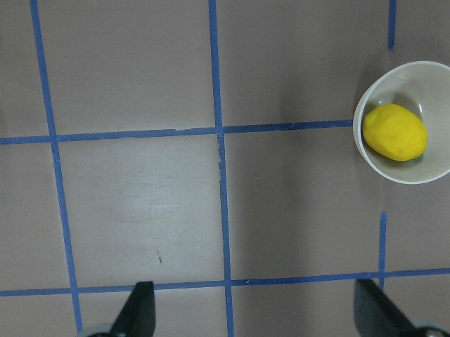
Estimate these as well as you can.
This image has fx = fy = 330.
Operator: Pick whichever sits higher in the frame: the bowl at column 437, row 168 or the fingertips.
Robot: The bowl at column 437, row 168.
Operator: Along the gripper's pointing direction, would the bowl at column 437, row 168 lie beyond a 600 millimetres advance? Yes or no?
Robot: No.
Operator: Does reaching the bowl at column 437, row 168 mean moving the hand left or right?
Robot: Right.
